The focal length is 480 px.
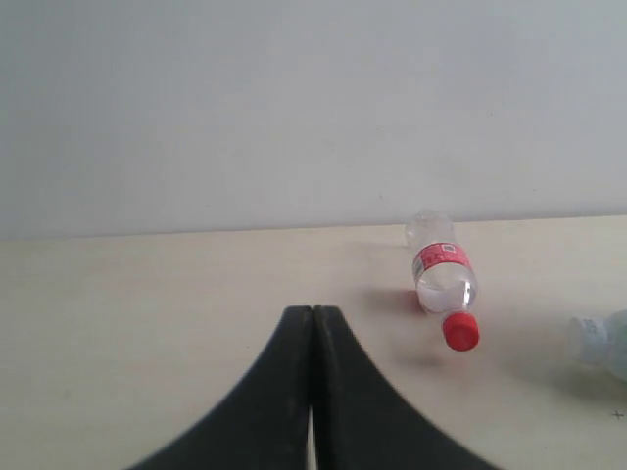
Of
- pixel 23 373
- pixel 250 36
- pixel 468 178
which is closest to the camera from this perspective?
pixel 23 373

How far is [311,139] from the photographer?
0.664 metres

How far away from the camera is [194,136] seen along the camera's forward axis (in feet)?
2.114

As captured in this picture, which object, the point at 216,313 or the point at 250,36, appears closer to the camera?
the point at 216,313

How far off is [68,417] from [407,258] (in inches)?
16.22

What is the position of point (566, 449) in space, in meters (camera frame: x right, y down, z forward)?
(0.187, 0.173, 0.356)

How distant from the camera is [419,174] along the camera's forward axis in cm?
71.1

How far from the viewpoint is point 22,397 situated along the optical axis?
40.1 cm

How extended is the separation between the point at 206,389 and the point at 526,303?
1.153 ft

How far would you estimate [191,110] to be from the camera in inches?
24.68

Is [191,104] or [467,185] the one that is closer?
[191,104]

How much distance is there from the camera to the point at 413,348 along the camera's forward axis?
45.9 centimetres

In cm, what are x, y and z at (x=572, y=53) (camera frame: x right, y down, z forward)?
(34.8, -21.3, 65.0)

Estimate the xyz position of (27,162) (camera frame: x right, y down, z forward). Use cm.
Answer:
(-37.1, -6.7, 63.7)

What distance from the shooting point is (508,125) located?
0.689 m

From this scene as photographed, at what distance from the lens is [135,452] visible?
352 millimetres

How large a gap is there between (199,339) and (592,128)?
0.620 meters

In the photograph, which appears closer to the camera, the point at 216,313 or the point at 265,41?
the point at 216,313

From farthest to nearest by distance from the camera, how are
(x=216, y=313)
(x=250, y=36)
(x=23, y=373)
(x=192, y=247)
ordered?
(x=192, y=247) → (x=250, y=36) → (x=216, y=313) → (x=23, y=373)

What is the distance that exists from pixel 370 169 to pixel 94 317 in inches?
15.90

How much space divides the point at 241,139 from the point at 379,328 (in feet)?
1.044

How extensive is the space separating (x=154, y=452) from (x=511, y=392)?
0.288m

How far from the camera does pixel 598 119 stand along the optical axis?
70.2 cm
